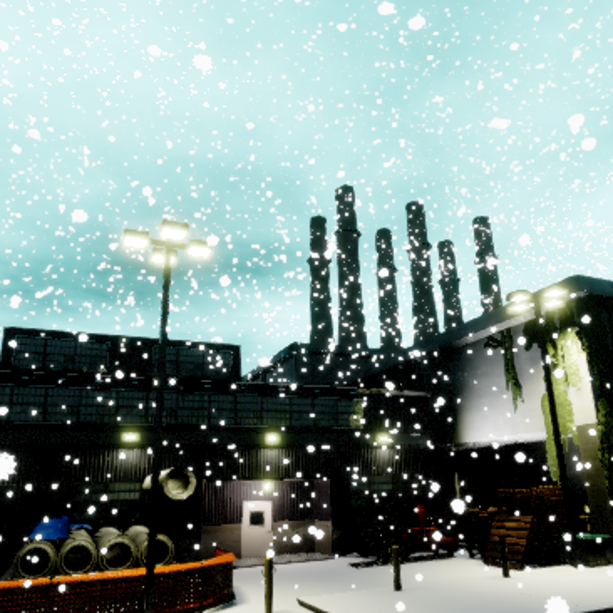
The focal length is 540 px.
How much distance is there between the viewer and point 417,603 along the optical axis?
13294 mm

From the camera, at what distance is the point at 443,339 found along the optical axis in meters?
28.2

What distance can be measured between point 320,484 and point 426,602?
12.7 metres

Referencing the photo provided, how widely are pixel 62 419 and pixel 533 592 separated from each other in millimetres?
17907

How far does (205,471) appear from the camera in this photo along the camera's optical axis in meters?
22.9

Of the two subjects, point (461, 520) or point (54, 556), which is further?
point (461, 520)

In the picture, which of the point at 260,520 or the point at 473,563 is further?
the point at 260,520

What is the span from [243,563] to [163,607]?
32.7ft

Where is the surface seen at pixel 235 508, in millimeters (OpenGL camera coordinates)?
(-3305, -9581, -24844)

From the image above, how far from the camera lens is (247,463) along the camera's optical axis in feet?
77.9

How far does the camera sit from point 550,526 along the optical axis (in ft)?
63.7

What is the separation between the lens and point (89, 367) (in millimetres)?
25490

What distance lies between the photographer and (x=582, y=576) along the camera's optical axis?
16023mm

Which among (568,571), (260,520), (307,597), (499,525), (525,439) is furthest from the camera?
(525,439)

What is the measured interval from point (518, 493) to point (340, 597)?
9186 mm

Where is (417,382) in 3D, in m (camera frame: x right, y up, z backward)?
(6.69, -4.71, -31.63)

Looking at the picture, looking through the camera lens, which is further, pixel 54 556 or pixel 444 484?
pixel 444 484

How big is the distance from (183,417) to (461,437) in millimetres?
14182

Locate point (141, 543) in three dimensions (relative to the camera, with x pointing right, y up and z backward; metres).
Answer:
(-4.98, -7.26, -16.11)

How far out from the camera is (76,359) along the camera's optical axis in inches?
999

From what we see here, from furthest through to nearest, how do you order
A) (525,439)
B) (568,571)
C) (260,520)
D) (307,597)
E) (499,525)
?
(525,439)
(260,520)
(499,525)
(568,571)
(307,597)

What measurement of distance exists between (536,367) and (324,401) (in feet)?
32.8

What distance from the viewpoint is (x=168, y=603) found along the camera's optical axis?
1333cm
